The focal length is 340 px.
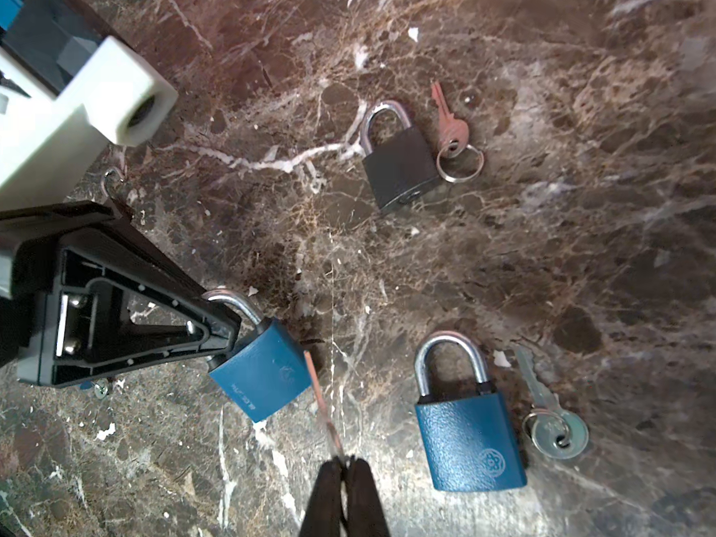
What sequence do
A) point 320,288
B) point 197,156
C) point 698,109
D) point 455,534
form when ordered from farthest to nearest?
point 197,156, point 320,288, point 455,534, point 698,109

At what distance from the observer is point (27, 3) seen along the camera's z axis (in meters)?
0.12

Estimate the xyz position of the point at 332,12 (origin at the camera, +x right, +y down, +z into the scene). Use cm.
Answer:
(-1.6, -14.1, 20.8)

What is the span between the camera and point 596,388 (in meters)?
0.14

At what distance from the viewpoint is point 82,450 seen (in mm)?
296

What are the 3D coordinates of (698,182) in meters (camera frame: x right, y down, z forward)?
(0.120, -0.028, 0.129)

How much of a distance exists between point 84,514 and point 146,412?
132 mm

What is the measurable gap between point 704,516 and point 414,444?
101 millimetres

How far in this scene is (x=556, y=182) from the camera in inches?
5.85

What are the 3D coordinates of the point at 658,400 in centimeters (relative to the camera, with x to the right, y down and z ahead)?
(10.8, 4.5, 12.7)

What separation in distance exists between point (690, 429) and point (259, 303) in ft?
0.67

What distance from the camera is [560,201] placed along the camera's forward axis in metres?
0.15

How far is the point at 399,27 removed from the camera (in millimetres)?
188

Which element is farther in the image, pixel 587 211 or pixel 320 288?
pixel 320 288

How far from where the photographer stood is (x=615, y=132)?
14.2 cm

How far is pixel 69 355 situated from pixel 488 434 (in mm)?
180

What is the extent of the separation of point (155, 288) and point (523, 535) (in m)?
0.19

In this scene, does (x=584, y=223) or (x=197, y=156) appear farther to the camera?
(x=197, y=156)

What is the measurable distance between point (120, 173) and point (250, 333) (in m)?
0.23

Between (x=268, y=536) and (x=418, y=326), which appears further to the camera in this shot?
(x=268, y=536)

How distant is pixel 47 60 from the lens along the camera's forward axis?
0.12 m

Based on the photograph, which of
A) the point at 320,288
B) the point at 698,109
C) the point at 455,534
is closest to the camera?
the point at 698,109

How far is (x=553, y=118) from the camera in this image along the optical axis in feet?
0.50
